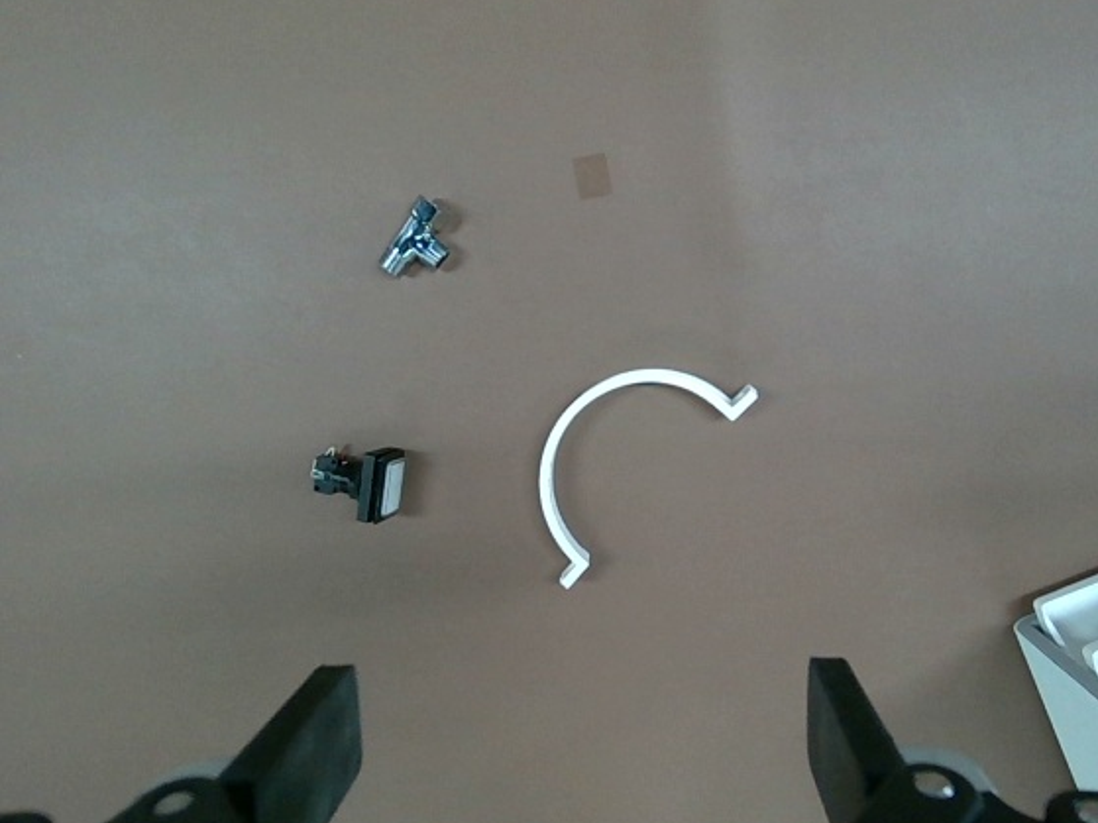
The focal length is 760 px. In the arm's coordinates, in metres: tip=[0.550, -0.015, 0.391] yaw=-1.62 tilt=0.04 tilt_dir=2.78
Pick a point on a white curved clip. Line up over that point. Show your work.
White curved clip: pixel (735, 405)
Spot straight below the gripper: (627, 408)
Gap right in the picture: about 0.078 m
Gap up in the picture: about 0.003 m
Picture right, in the arm's axes = (cos(yaw), sin(yaw)) = (cos(-1.62), sin(-1.62)) = (-0.049, -0.999)
Picture up, in the arm's axes = (-sin(yaw), cos(yaw)) = (0.999, -0.049)
Move = gap right * picture right + gap up * picture up = 0.078 * (-0.049, -0.999) + 0.003 * (0.999, -0.049) = (-0.001, -0.078) m
Target = tip + move = (0.550, -0.015) + (-0.001, -0.078) = (0.549, -0.093) m
Distance to move = sqrt((-0.001)^2 + (-0.078)^2) = 0.078 m
Lined up to begin with (within 0.02 m)? 0.078 >= 0.02, so no
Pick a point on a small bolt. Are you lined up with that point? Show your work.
Small bolt: pixel (1093, 812)
Spot straight below the gripper: (627, 408)
Gap right in the picture: about 0.069 m
Gap up in the picture: about 0.016 m (as if seen from straight overhead; perspective puts the point's pixel below the landing spot)
Picture right, in the arm's axes = (cos(yaw), sin(yaw)) = (cos(-1.62), sin(-1.62)) = (-0.049, -0.999)
Picture up, in the arm's axes = (-sin(yaw), cos(yaw)) = (0.999, -0.049)
Move = gap right * picture right + gap up * picture up = 0.069 * (-0.049, -0.999) + 0.016 * (0.999, -0.049) = (0.013, -0.070) m
Target = tip + move = (0.550, -0.015) + (0.013, -0.070) = (0.563, -0.085) m
Distance to move = sqrt(0.013^2 + (-0.070)^2) = 0.071 m
Lined up (within 0.02 m)? 0.071 >= 0.02, so no
